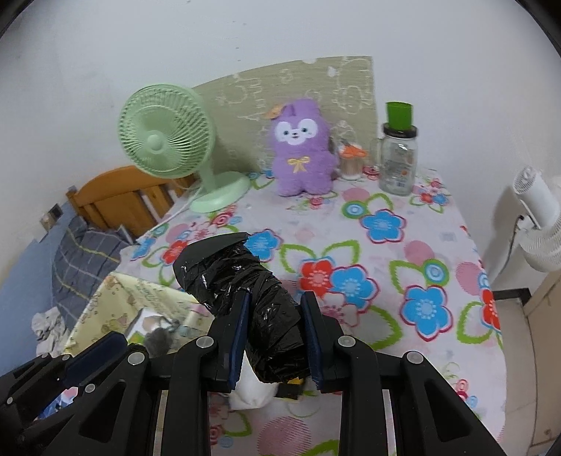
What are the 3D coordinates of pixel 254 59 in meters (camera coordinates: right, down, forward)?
(-0.058, -0.401, 0.429)

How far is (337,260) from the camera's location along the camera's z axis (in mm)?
339

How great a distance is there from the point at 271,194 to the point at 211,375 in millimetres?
482

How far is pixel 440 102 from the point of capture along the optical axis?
15.01 inches

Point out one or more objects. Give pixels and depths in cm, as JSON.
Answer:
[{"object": "flowered tablecloth", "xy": [387, 247], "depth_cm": 33.7}]

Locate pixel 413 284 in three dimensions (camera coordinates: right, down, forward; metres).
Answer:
(0.189, 0.077, 0.274)

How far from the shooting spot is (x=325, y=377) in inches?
2.51

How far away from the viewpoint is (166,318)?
0.28 metres

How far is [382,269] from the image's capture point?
0.31 m

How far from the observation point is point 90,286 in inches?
26.98

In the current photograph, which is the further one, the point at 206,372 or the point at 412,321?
the point at 412,321

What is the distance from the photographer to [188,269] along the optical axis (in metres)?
0.13

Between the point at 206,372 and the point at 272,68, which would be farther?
the point at 272,68

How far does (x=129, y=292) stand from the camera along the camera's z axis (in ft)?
0.95

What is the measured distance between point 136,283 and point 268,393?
0.711 ft

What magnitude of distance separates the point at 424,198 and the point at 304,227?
269 mm

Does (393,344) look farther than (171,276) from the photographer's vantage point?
No

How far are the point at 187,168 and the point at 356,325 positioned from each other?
423 millimetres
